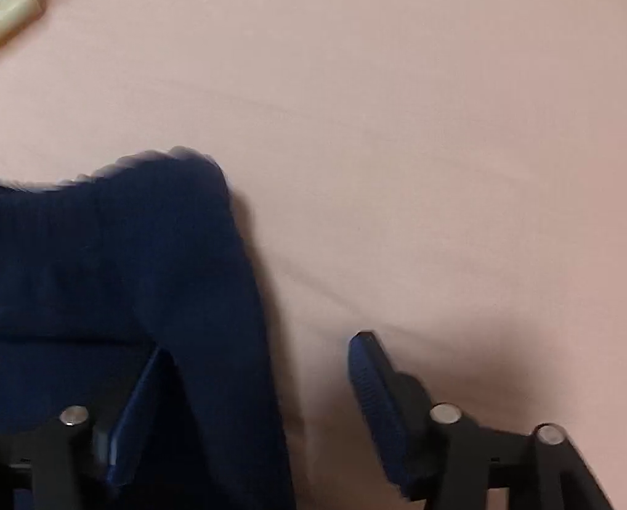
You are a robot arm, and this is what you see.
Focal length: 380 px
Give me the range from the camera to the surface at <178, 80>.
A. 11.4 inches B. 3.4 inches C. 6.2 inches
C

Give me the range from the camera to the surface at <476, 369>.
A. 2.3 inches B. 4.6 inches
B

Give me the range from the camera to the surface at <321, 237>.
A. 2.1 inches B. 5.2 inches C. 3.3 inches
B

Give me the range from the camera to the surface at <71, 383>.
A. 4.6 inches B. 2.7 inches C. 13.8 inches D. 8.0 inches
A

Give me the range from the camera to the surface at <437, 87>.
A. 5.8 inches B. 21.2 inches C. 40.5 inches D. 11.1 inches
A

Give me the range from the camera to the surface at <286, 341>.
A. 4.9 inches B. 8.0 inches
A

